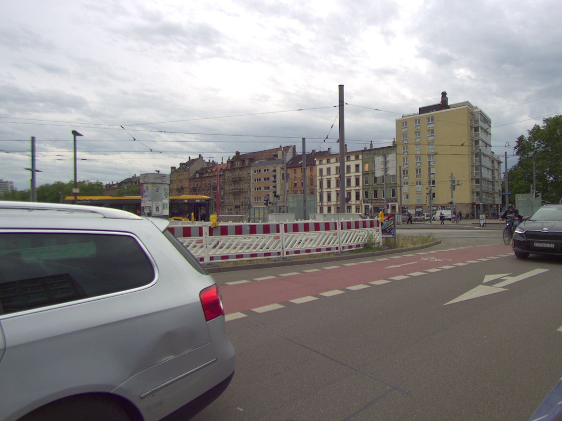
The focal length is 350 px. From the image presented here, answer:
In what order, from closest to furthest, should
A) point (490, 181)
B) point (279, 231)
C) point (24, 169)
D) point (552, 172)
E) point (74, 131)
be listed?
point (279, 231)
point (74, 131)
point (24, 169)
point (552, 172)
point (490, 181)

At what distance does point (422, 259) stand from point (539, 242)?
10.3 ft

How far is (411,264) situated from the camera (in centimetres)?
899

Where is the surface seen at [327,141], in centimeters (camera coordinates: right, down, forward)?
(273, -388, 2021)

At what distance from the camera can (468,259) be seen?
9672 millimetres

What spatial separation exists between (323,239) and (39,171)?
25238 mm

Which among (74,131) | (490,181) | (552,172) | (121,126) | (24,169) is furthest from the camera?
(490,181)

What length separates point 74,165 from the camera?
14821mm

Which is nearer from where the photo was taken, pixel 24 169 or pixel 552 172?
pixel 24 169

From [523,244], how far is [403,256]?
10.8ft

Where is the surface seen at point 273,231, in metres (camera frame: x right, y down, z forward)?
(-0.19, 0.57, 9.72)

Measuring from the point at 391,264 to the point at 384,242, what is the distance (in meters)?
3.75

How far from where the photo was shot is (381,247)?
11.5 metres

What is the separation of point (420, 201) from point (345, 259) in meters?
72.9

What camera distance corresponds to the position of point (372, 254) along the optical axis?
1091 centimetres

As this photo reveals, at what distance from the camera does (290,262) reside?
9.45m

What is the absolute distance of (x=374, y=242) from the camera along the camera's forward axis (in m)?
12.0

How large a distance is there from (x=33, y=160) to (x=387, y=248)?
26776mm

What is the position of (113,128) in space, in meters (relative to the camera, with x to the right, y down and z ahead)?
(-8.04, -3.81, 17.10)

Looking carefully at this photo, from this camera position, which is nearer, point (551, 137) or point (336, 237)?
point (336, 237)

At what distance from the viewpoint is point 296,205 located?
51.6 m

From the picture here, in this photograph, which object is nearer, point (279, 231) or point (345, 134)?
point (279, 231)

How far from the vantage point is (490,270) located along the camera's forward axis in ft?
26.2
